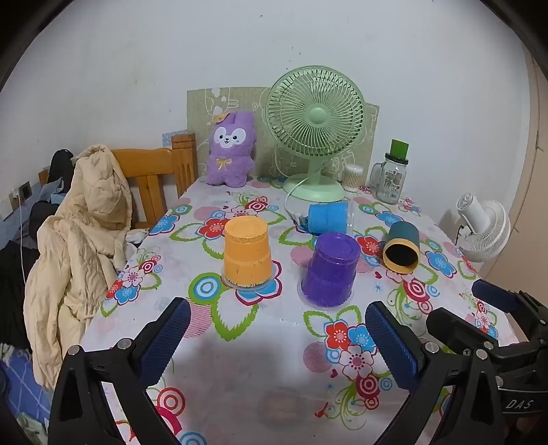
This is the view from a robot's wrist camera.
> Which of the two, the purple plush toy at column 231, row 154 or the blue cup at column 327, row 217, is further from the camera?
The purple plush toy is the farther one.
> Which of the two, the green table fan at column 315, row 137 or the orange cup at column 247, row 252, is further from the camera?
The green table fan is the farther one.
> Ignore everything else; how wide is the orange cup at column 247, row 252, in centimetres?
Best guess: 5.9 cm.
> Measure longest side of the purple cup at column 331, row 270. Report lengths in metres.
Around 0.094 m, longest side.
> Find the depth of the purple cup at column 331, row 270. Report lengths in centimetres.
About 22.5 cm from the camera.
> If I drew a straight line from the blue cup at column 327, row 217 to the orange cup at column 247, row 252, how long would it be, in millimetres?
That's roughly 175 mm.
